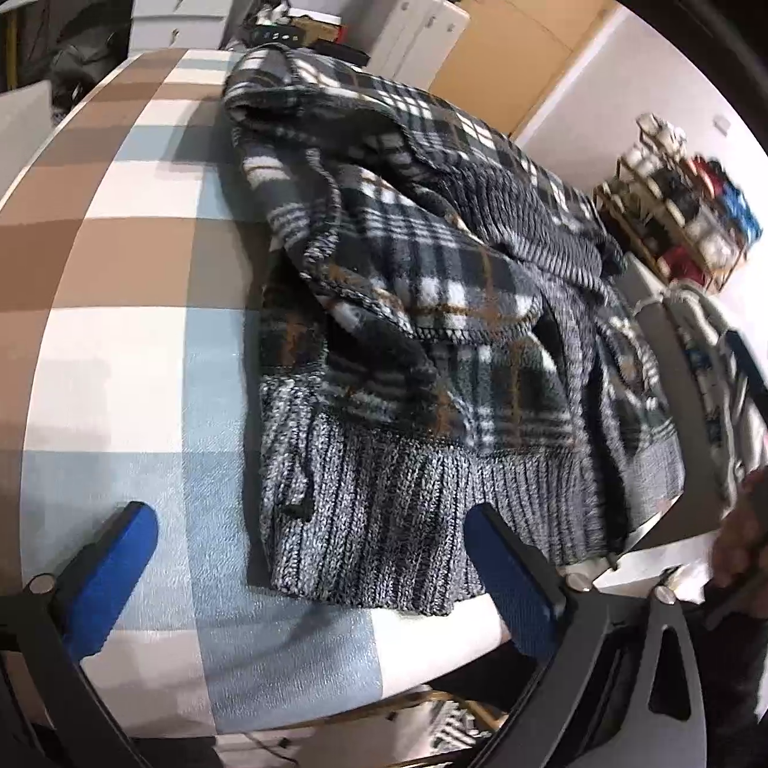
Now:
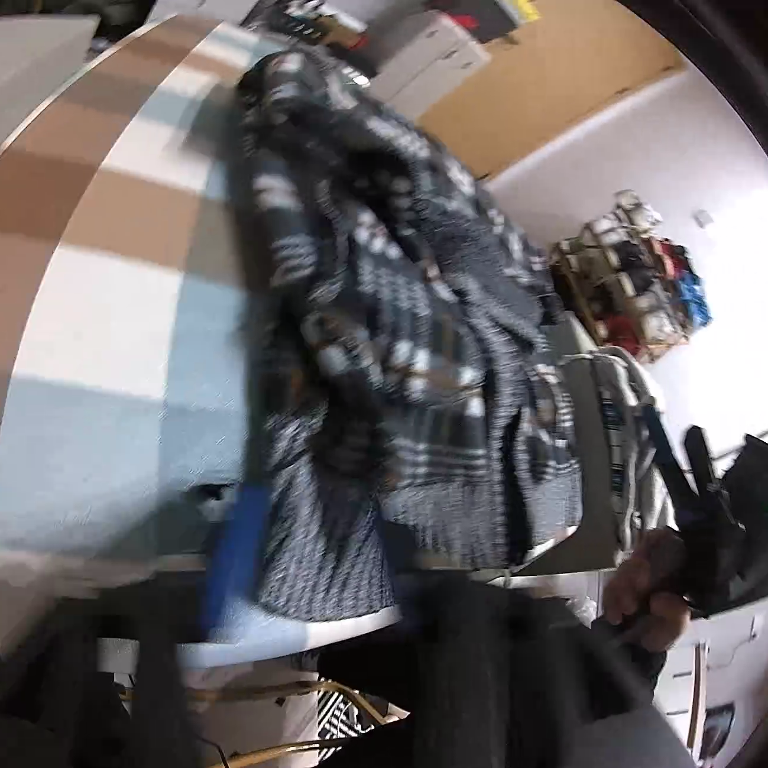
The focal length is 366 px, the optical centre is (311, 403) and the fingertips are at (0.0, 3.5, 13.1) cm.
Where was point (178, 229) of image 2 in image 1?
[176, 259]
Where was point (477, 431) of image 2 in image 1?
[551, 389]
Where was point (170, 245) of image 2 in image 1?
[170, 277]
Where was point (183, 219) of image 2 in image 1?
[180, 247]
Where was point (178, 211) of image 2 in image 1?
[174, 240]
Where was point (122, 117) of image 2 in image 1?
[101, 164]
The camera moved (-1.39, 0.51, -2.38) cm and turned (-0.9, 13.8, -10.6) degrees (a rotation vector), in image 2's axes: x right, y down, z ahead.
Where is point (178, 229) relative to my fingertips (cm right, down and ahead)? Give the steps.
Match in image 1: (176, 259)
Lens distortion: too large to triangulate
Depth ≈ 14.1 cm
Right of the camera ≈ -5.9 cm
Down from the camera ≈ -7.7 cm
From the fingertips = (right, down, depth) - fingertips = (-5.9, -7.7, 14.1) - (0.0, 3.5, 13.1) = (-5.9, -11.2, 1.0) cm
Between the fingers? no
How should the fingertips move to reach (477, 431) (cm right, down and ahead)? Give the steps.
Match in image 1: (551, 389)
Lens distortion: too large to triangulate
Depth ≈ 15.3 cm
Right of the camera ≈ 7.5 cm
Down from the camera ≈ 1.3 cm
From the fingertips = (right, down, depth) - fingertips = (7.5, 1.3, 15.3) - (0.0, 3.5, 13.1) = (7.5, -2.2, 2.2) cm
Between the fingers? no
